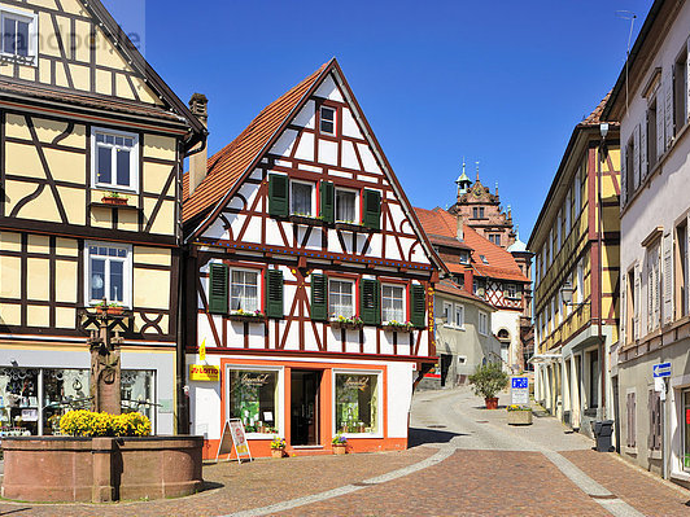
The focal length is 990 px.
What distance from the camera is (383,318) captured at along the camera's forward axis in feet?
97.2

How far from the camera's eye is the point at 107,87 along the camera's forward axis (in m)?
24.6

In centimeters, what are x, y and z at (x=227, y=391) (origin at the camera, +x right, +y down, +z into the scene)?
(-311, 354, 2626)

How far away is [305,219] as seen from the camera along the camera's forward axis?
28.0 meters

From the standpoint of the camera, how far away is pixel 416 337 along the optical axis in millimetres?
30156

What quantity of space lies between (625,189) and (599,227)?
4.50 m

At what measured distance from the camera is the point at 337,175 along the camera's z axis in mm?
28999

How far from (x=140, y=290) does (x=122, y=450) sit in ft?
26.8

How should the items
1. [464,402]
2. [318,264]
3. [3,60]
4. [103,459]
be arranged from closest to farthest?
[103,459] → [3,60] → [318,264] → [464,402]

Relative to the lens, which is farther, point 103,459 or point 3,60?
point 3,60

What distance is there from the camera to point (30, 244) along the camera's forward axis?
2295 cm

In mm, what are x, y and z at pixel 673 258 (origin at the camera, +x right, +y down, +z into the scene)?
(6648, 0, 20106)

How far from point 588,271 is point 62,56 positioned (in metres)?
17.8

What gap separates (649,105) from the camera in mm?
22906

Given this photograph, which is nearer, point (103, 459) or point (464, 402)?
point (103, 459)

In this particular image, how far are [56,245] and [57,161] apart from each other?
6.65 ft

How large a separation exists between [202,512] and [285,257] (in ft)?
43.4

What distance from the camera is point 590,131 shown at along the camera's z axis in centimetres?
3138

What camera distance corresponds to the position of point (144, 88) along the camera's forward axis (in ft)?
82.8

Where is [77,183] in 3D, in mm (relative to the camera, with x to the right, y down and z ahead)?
(-6419, -1803, 23740)

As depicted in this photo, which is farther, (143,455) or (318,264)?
(318,264)

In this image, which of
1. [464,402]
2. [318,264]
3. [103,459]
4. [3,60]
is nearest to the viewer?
[103,459]

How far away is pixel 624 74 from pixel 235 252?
36.4ft
